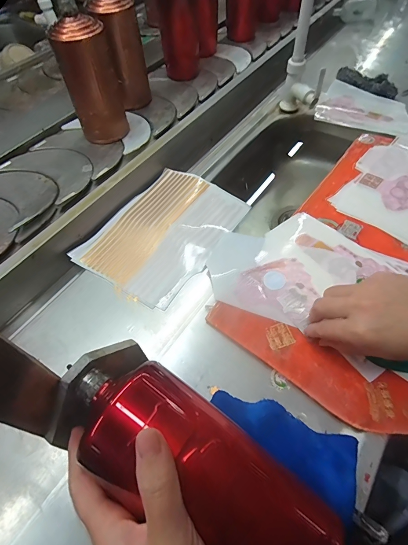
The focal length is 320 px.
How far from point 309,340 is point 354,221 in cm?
21.0

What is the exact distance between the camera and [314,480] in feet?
0.812

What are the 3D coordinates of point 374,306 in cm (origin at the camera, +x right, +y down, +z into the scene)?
(15.1, 3.0, 27.9)

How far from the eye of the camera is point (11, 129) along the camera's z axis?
0.631m

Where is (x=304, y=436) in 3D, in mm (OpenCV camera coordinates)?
(89, 145, 282)

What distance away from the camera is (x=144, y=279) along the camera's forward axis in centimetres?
45.1

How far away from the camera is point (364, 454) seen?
30.0 cm

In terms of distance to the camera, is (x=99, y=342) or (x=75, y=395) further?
(x=99, y=342)

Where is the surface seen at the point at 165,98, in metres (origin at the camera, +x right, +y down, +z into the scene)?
(-0.080, -0.366, 0.672)

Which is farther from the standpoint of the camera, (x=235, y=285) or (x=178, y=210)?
(x=178, y=210)

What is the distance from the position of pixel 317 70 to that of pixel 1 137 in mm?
787

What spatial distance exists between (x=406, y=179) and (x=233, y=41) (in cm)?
60.5

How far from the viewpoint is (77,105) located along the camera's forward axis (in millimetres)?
535

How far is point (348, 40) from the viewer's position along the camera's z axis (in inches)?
33.35

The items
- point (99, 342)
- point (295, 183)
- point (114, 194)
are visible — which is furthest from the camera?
point (295, 183)

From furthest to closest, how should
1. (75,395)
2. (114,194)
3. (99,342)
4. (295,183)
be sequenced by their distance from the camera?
(295,183) > (114,194) > (99,342) > (75,395)

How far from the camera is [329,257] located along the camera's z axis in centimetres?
42.3

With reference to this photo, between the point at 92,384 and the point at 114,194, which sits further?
the point at 114,194

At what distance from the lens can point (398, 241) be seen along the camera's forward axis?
437 mm

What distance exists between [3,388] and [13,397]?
0.58 inches

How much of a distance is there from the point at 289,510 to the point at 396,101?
763 millimetres

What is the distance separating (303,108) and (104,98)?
0.404 metres

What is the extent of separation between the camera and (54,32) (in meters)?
0.458
